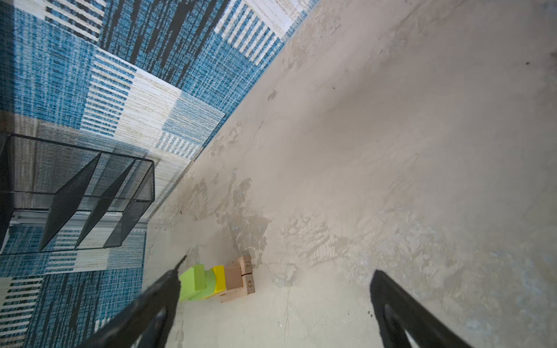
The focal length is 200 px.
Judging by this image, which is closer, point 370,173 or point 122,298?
point 370,173

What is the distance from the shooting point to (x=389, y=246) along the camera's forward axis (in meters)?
0.185

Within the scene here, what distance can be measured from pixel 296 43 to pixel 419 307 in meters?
0.377

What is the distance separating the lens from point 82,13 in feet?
0.996

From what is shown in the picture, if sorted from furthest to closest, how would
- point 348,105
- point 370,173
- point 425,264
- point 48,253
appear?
1. point 48,253
2. point 348,105
3. point 370,173
4. point 425,264

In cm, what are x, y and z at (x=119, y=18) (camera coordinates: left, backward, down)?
(25.4, -31.8, -23.3)

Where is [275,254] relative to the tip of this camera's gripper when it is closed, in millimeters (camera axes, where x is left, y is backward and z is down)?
(-1, -188, 61)

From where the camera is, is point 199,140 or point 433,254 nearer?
point 433,254

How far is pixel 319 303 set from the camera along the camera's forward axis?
22.2 cm

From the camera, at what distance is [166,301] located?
0.274ft

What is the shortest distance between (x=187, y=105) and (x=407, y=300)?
1.677 feet

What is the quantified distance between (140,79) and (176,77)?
69 millimetres

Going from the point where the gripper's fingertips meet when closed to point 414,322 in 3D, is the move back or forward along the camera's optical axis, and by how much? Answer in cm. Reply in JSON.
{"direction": "back", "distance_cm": 2.8}

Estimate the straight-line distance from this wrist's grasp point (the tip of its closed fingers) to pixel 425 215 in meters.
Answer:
0.154

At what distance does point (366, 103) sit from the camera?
23.1cm

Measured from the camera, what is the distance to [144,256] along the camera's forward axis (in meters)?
0.791

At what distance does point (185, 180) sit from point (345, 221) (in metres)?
0.505

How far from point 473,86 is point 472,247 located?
124mm

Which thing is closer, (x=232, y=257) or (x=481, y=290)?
(x=481, y=290)

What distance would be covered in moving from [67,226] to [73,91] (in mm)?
546

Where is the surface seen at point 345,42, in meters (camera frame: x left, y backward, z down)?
(-0.097, -0.271, -0.167)

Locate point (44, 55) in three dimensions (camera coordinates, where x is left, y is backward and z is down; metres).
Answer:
(0.391, -0.331, -0.184)

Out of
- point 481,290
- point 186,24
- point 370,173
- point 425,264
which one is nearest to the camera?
point 481,290

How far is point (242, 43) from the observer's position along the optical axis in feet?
1.279

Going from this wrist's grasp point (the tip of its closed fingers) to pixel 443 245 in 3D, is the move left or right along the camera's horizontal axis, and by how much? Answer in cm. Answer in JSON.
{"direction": "right", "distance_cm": 13.7}

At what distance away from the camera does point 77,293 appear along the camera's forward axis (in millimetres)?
621

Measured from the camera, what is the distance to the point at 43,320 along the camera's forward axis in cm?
55.3
